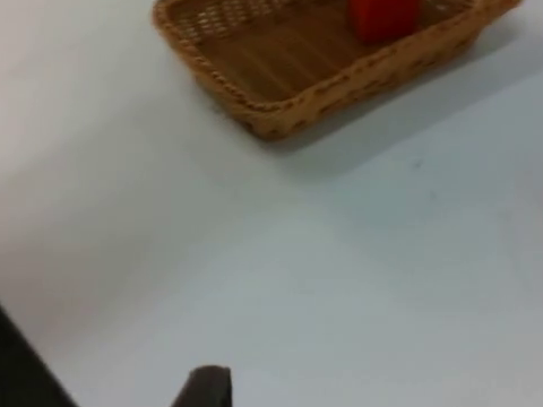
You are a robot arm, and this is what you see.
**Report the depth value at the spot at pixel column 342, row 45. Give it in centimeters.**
Approximately 64.0 cm.

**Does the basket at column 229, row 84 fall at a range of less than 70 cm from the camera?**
yes

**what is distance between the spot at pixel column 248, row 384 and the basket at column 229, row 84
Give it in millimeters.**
It comes to 235 mm.

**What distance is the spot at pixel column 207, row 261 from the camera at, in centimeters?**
49.3 cm or so.

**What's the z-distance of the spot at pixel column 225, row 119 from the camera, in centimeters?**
Looks like 60.0 cm.

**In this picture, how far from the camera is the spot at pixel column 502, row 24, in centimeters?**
67.7 cm from the camera.

